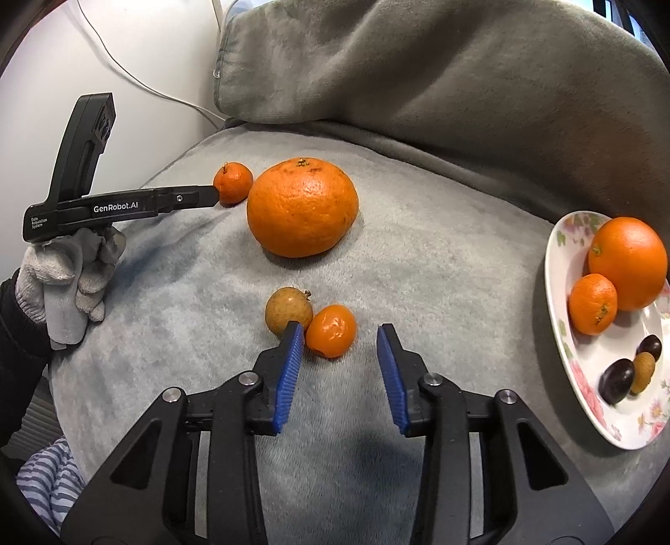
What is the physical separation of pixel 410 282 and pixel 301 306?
67mm

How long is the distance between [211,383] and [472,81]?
0.890 feet

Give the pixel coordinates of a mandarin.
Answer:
(593, 304)

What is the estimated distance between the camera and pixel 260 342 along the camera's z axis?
14.1 centimetres

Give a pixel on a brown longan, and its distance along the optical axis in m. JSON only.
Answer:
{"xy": [288, 310], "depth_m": 0.129}

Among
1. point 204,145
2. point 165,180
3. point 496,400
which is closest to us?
point 496,400

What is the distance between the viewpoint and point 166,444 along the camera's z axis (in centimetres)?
4.3

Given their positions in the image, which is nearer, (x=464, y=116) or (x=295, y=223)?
(x=295, y=223)

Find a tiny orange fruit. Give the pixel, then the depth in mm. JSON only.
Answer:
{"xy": [331, 330], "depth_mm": 123}

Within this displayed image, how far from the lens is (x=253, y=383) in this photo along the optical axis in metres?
0.074

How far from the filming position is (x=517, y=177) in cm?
17.3

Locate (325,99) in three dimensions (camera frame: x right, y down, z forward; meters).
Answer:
(-0.012, -0.172, 0.229)

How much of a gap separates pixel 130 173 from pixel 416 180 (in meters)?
0.398

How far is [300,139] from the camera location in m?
0.286

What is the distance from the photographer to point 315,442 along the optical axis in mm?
104

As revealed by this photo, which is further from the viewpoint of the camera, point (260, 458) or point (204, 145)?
point (204, 145)

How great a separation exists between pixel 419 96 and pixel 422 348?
0.654 ft

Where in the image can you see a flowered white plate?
(560,293)

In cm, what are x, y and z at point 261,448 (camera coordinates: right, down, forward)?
(-3.9, 9.2, 10.2)

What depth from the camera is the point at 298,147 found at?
0.272 meters

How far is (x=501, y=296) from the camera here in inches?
5.35
